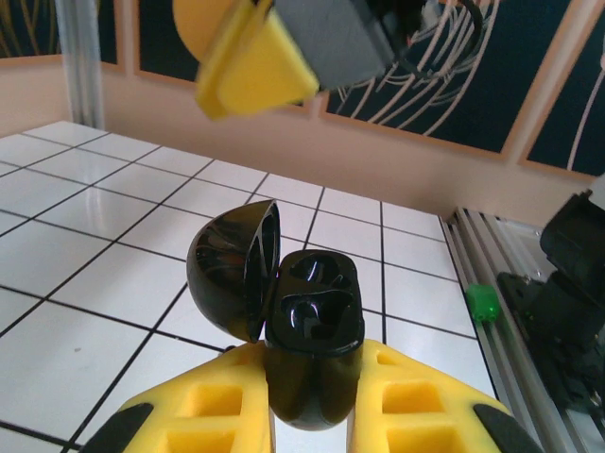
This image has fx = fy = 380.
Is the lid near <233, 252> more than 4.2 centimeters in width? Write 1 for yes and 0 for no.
0
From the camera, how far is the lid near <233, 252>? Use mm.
~73 millimeters
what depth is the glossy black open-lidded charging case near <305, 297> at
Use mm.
~78 millimeters
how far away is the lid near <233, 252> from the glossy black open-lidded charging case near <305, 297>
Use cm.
~1.8 centimeters
